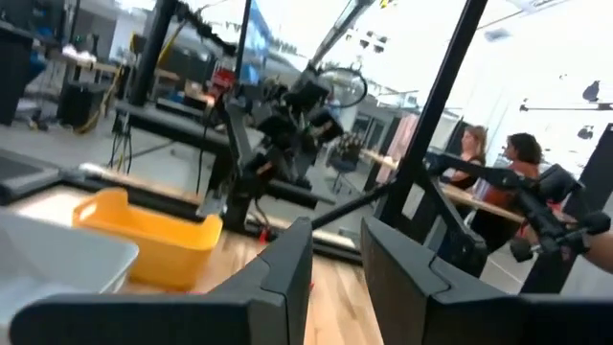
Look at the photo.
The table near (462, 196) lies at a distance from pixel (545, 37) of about 2422 millimetres.
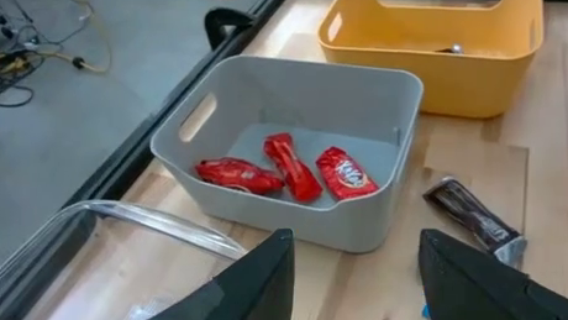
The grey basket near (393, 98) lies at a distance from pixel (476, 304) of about 286 millimetres.
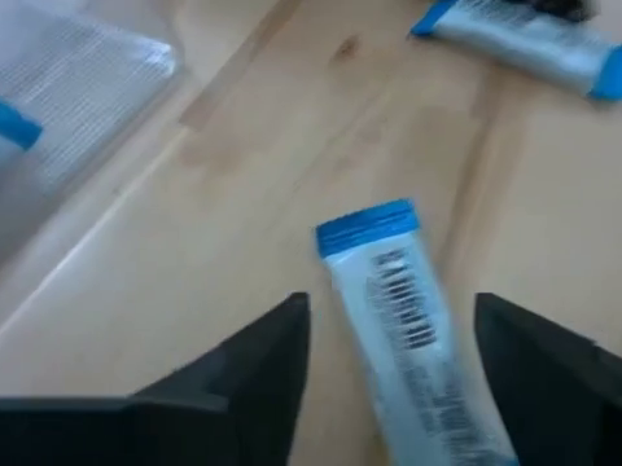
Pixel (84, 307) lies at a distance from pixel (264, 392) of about 98 millimetres.
